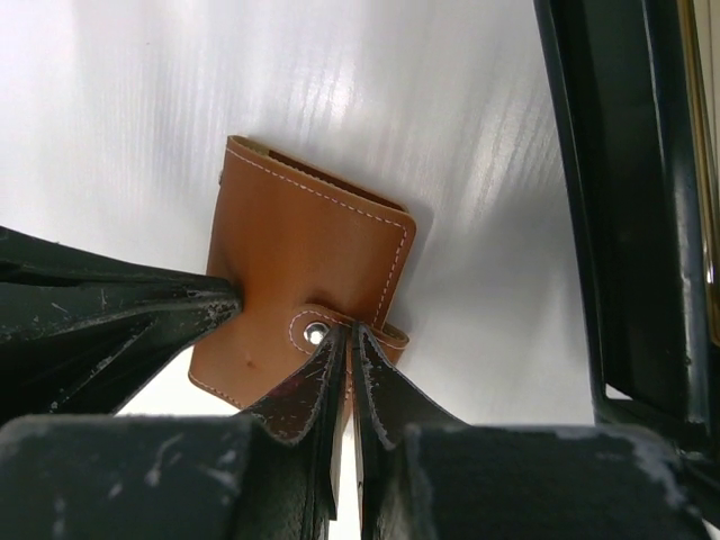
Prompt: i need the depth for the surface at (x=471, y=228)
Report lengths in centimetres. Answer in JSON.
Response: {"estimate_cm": 14}

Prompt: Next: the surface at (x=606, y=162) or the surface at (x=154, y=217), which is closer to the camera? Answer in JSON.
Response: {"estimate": "surface at (x=606, y=162)"}

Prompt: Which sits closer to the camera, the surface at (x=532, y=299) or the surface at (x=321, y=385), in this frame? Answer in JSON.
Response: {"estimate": "surface at (x=321, y=385)"}

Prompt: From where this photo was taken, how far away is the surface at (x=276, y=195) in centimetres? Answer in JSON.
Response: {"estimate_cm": 15}

